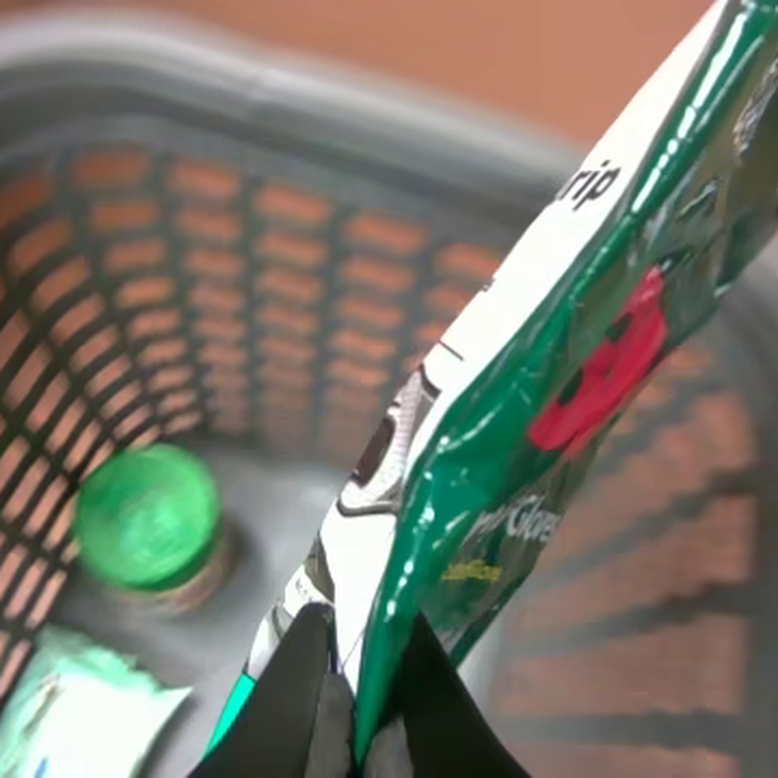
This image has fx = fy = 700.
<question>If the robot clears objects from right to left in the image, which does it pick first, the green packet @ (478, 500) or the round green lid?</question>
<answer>The green packet</answer>
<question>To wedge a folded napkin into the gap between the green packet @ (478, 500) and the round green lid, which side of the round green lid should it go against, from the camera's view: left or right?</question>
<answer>Right</answer>
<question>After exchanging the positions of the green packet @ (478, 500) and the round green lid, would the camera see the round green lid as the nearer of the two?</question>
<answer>Yes</answer>
